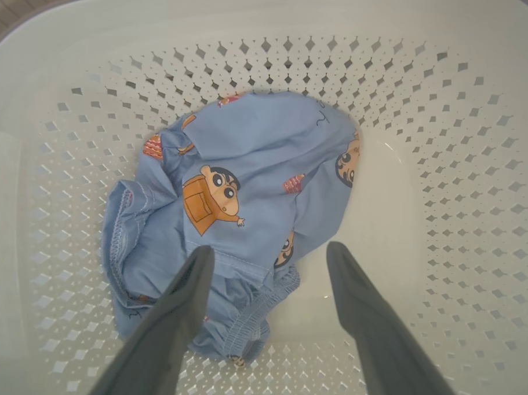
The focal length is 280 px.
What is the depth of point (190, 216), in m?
0.20
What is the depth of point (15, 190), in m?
0.14
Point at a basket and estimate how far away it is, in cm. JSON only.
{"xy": [430, 115], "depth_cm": 18.9}
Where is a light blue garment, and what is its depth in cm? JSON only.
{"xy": [255, 150], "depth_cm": 20.4}
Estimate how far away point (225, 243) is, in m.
0.20
